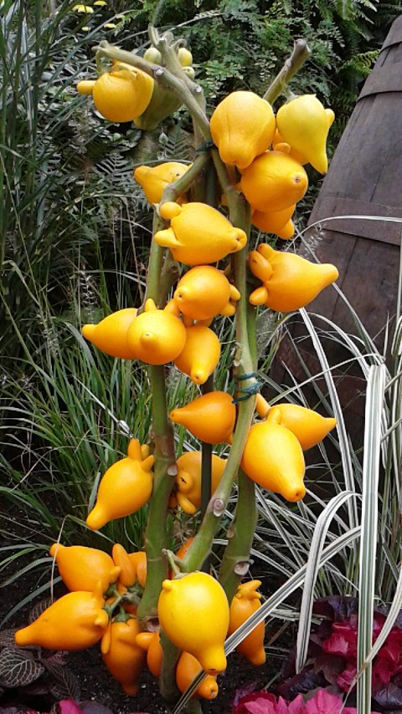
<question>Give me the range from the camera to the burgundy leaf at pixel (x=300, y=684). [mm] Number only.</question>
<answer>780</answer>
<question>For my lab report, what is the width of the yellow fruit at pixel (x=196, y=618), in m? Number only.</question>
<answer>0.044</answer>
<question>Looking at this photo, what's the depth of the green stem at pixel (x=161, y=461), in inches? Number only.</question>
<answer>27.2</answer>
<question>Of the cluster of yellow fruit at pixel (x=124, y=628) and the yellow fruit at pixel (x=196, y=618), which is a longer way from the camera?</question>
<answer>cluster of yellow fruit</answer>
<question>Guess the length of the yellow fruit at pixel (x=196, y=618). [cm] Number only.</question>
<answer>6.6</answer>
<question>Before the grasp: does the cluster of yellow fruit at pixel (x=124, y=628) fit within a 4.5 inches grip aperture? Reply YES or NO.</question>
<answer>NO</answer>
